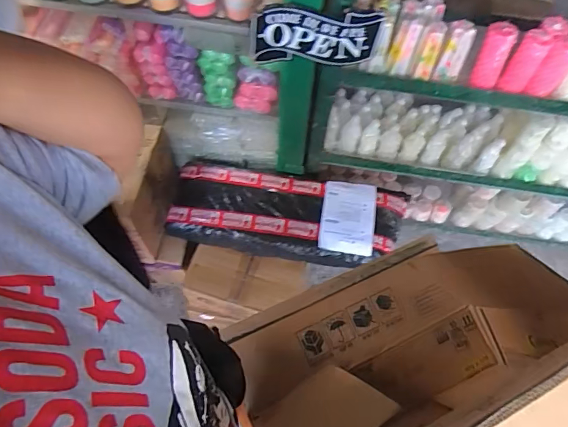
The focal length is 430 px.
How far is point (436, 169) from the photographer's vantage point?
117.9cm

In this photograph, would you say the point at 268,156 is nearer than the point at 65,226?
No

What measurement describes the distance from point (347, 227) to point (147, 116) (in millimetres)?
696

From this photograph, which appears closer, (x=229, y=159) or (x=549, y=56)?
(x=549, y=56)

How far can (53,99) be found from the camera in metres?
0.275

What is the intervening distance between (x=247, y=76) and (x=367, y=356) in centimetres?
65.0

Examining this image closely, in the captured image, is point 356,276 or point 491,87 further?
point 491,87

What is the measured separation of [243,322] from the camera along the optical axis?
0.754m

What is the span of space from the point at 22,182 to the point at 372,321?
64.3 centimetres

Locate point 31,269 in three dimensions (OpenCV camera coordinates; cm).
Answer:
(-15.2, 3.4, 26.0)

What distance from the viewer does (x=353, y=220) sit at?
1.171m

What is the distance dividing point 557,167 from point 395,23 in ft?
1.948

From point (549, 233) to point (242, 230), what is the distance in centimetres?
98.7

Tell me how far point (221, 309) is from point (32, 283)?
935 millimetres

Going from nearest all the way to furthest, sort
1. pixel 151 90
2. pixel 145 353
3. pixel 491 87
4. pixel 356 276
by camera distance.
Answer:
pixel 145 353
pixel 356 276
pixel 491 87
pixel 151 90

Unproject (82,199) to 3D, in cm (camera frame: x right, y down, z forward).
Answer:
(-16.1, -1.1, 34.6)

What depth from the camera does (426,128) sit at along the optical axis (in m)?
1.134

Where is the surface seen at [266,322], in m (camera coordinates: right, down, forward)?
(-0.030, 0.189, 0.756)

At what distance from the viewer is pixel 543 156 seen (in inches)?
42.29

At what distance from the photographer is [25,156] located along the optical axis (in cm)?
29.7

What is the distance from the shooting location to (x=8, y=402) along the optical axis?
0.664 feet

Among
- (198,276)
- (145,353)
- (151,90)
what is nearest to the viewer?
(145,353)

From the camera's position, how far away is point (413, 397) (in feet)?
2.462
